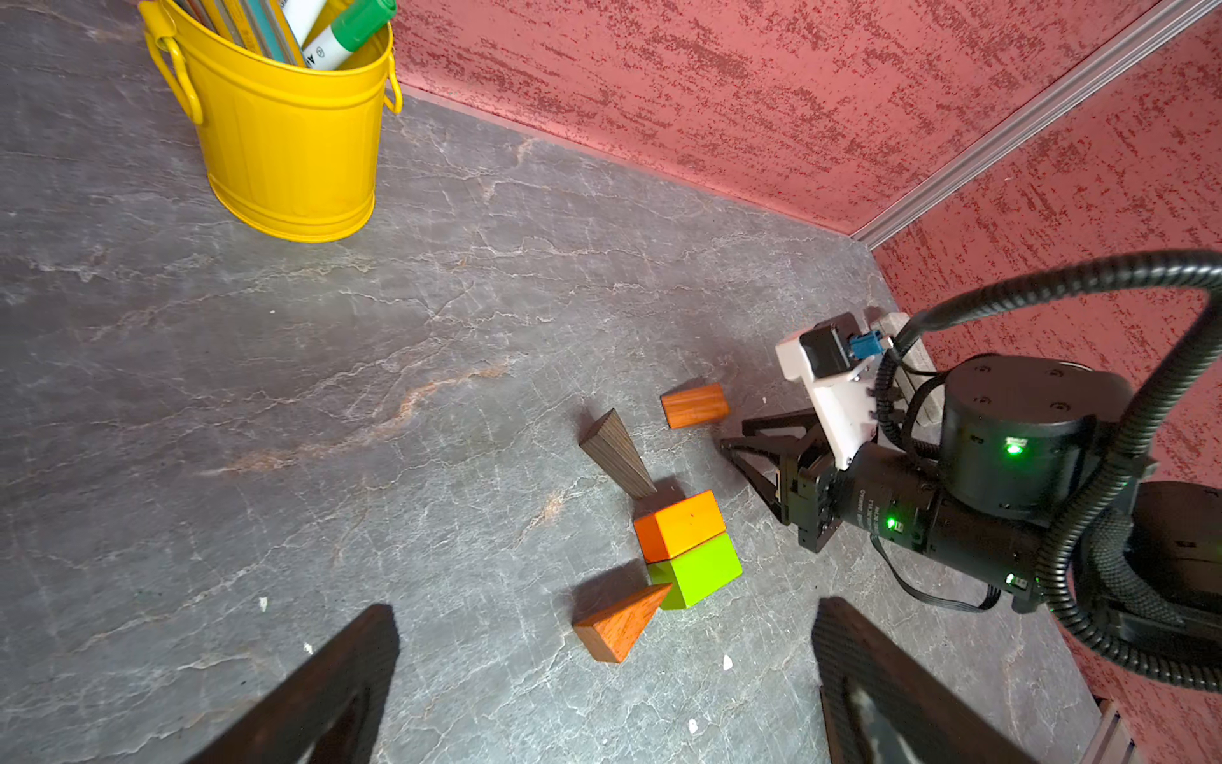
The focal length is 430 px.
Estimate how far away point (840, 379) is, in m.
0.279
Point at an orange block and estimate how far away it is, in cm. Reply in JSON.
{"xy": [681, 526], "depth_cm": 30.5}
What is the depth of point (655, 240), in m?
0.478
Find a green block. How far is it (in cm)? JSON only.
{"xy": [706, 566], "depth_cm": 30.3}
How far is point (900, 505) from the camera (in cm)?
27.2
